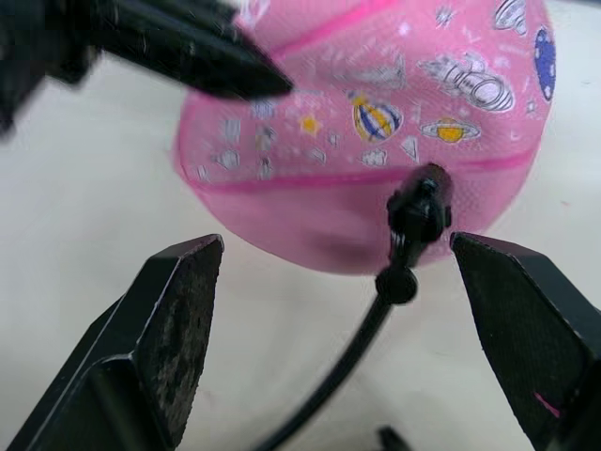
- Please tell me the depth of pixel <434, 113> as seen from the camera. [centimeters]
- 13.5 centimeters
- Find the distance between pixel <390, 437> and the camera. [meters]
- 0.173 meters
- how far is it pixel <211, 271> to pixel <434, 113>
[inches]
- 3.9 inches
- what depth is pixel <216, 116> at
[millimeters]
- 151 millimeters
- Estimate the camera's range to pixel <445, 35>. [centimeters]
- 12.3 centimeters
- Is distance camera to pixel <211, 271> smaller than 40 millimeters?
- No
